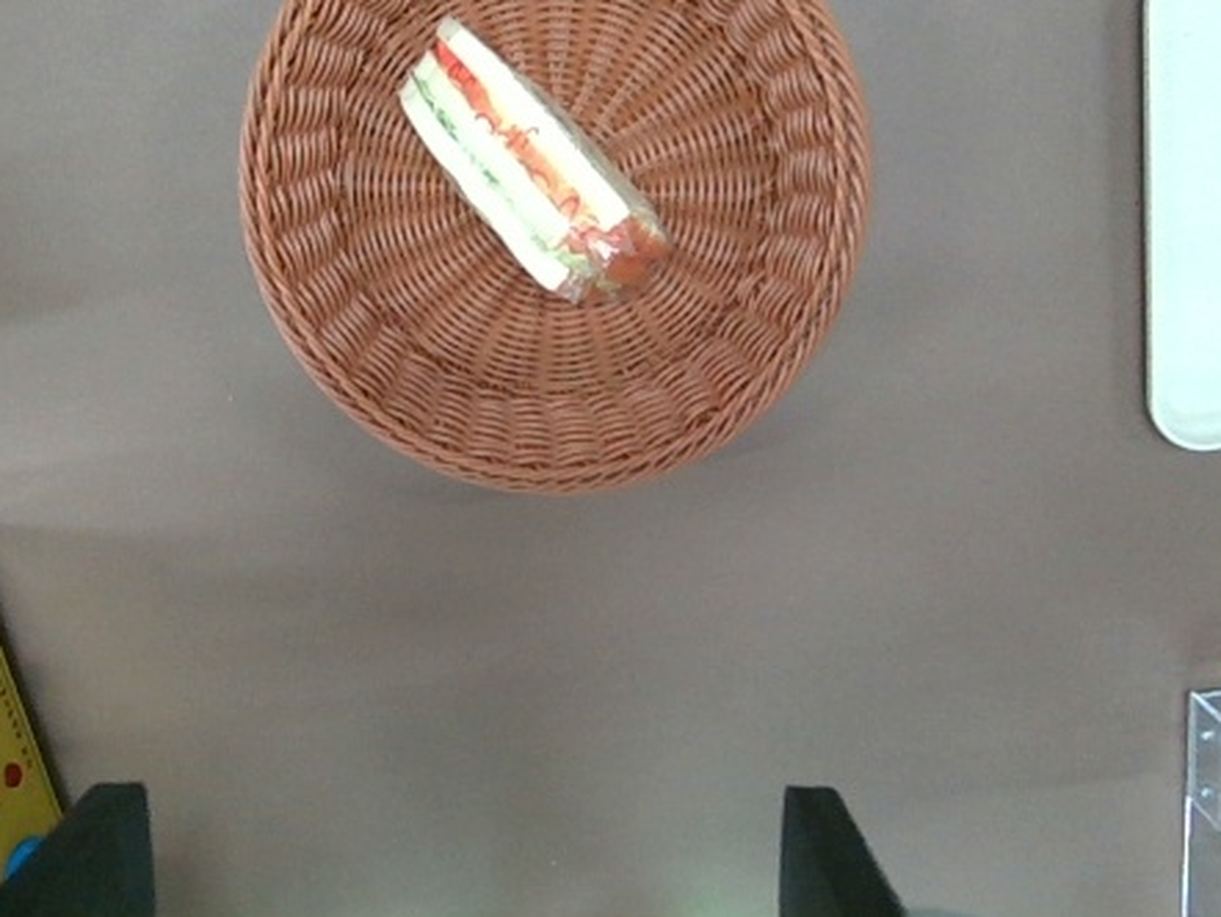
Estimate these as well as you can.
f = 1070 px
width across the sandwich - 5 cm
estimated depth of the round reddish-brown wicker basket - 55 cm
